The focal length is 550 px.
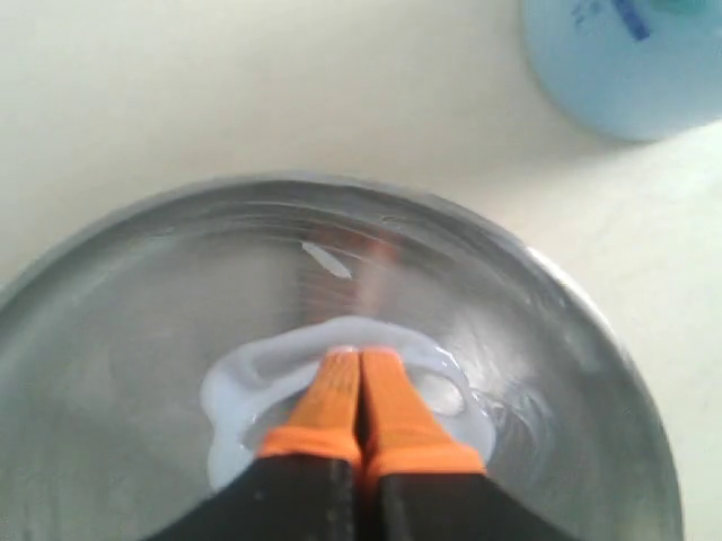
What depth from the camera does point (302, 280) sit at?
197mm

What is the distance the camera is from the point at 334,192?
0.190 meters

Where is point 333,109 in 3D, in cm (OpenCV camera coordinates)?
(-0.9, -4.9, 20.2)

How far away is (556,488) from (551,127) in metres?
0.131

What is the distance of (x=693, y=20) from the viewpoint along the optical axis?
0.116m

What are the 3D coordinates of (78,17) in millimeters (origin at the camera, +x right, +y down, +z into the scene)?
(-99, -80, 198)

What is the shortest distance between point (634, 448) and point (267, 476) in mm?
173

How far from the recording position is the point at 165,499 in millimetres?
197

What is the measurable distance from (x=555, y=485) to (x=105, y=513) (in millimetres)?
160

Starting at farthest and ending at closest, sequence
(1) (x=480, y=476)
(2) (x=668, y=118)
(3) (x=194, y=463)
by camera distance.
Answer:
(3) (x=194, y=463)
(2) (x=668, y=118)
(1) (x=480, y=476)

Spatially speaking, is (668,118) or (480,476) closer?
(480,476)

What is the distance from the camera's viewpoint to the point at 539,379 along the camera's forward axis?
20.2 centimetres

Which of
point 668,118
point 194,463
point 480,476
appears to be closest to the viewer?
point 480,476

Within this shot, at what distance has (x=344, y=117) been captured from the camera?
0.202m

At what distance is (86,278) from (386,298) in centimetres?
10.2

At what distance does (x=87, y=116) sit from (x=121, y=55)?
0.025m

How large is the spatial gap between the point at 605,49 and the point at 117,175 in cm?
16.2

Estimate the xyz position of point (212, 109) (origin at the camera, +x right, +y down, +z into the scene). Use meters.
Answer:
(-0.052, -0.049, 0.200)

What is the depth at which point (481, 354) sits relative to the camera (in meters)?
0.201

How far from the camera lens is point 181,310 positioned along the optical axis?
0.641ft

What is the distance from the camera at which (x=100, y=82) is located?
199 millimetres

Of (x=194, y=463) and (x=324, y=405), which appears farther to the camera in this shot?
(x=194, y=463)

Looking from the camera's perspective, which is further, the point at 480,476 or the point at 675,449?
the point at 675,449
